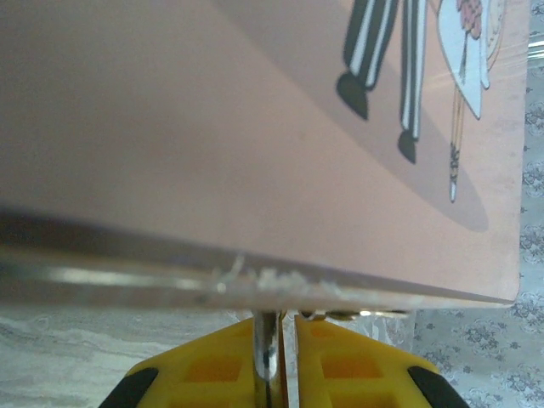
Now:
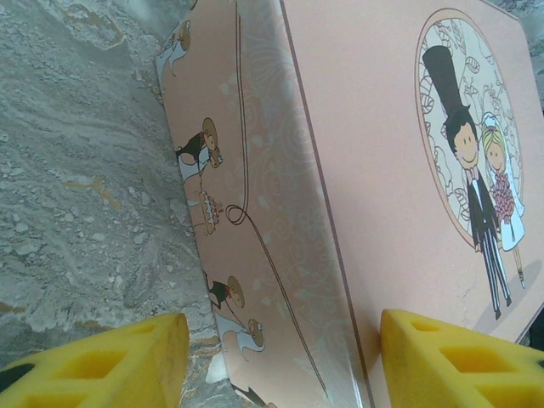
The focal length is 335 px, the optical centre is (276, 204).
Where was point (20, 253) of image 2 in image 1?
out of view
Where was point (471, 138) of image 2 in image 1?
out of view
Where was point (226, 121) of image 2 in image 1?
out of view
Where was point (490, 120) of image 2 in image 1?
out of view
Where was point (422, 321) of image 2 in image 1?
on the gripper
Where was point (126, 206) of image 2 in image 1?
out of view
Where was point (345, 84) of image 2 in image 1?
out of view
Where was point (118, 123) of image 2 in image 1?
out of view
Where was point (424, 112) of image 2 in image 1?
out of view
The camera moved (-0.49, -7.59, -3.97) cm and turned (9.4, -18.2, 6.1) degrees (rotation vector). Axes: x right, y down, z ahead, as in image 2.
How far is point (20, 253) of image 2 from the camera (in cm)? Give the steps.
Same point in image 1: out of view, so can't triangulate
Depth by eye ≈ 11.4 cm
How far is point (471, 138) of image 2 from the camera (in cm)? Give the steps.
Same point in image 1: out of view, so can't triangulate
Depth by eye ≈ 15.0 cm
